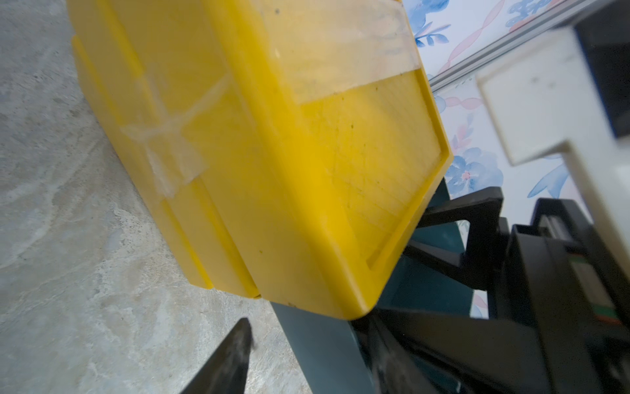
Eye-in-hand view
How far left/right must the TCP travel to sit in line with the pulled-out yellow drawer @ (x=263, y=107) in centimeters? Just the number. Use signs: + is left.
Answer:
1.3
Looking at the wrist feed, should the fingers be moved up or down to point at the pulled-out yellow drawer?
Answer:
up
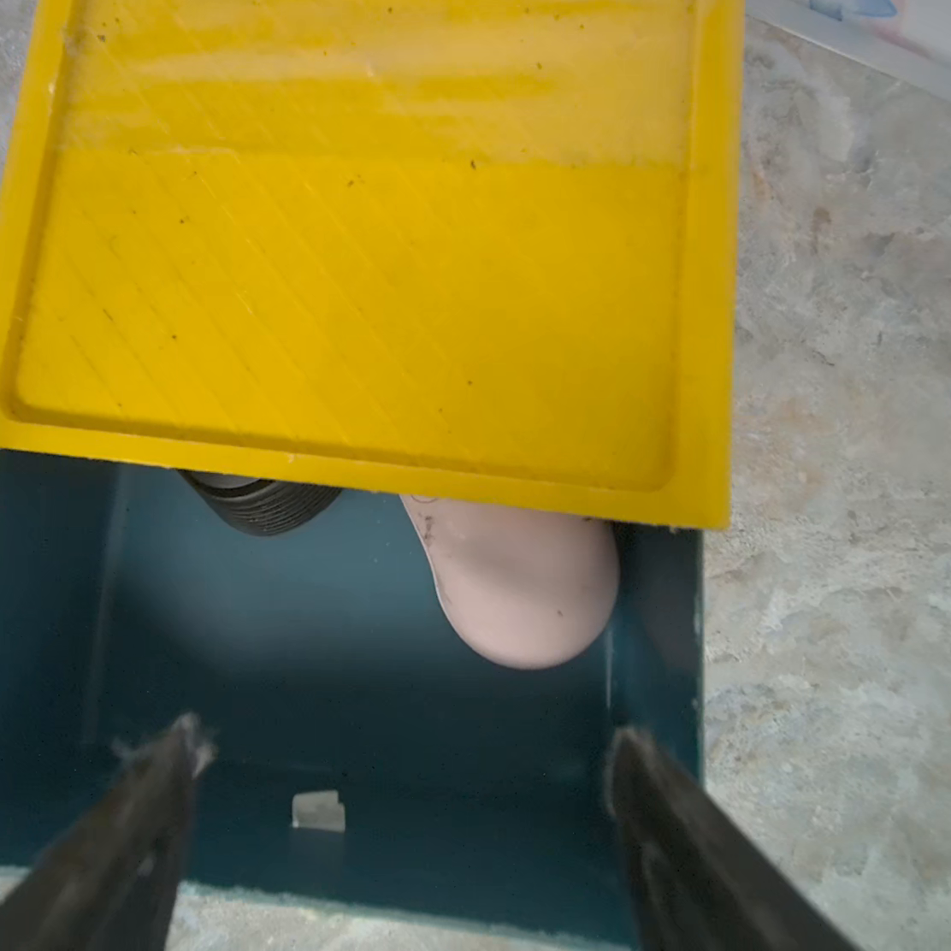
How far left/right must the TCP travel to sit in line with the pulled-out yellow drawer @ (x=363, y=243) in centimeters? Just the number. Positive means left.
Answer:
1.6
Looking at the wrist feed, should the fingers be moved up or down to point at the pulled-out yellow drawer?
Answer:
up
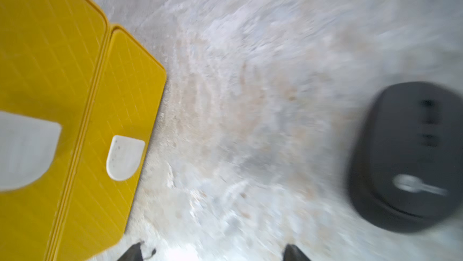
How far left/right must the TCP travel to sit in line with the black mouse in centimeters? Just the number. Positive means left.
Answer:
-12.0
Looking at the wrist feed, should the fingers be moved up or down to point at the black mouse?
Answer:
up
